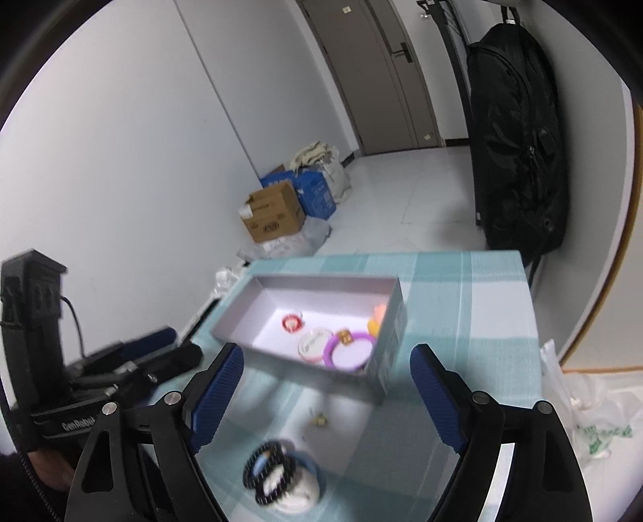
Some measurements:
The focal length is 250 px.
The box at (271, 214) has a width of 28.8 cm.
From the lens, the box at (271, 214) is about 113.0 cm away.
